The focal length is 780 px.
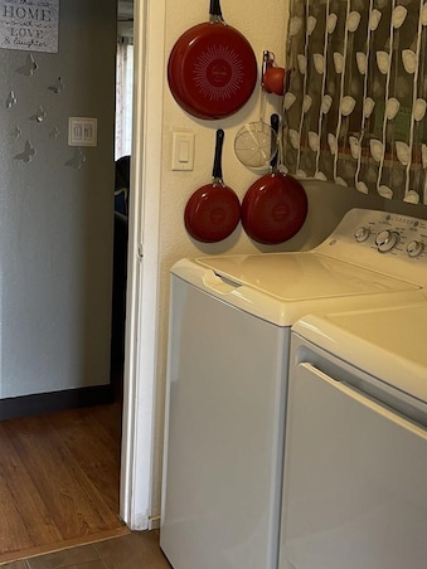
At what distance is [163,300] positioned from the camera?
244cm

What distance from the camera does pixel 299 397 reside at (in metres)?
1.70

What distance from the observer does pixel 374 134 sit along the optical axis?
2.05 meters

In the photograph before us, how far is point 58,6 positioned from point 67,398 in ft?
5.58

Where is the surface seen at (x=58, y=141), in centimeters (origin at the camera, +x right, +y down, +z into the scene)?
(-66, -61, 336)

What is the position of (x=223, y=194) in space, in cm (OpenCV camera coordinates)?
(3, -28, 243)

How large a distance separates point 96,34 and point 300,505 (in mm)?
2324

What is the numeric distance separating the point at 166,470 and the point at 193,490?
0.21 m

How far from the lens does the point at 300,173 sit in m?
2.43

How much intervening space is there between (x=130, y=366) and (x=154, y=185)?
573 mm

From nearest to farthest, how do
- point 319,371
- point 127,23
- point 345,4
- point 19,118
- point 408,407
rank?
point 408,407 < point 319,371 < point 345,4 < point 19,118 < point 127,23

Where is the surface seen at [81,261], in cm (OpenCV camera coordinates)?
(-58, -11, 352)

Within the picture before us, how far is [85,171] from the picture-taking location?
3439 mm

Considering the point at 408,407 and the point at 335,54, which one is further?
the point at 335,54

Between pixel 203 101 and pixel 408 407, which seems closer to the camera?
pixel 408 407

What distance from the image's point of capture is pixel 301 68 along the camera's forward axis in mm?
2356

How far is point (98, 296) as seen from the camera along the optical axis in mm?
3584

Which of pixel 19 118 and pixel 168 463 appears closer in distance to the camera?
pixel 168 463

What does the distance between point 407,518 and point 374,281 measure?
0.81 m

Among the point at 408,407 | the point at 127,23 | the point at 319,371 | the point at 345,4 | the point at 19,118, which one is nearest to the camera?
the point at 408,407

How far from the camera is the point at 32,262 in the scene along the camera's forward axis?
343 cm

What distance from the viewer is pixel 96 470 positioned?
3.03 m

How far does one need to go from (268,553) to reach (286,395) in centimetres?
38
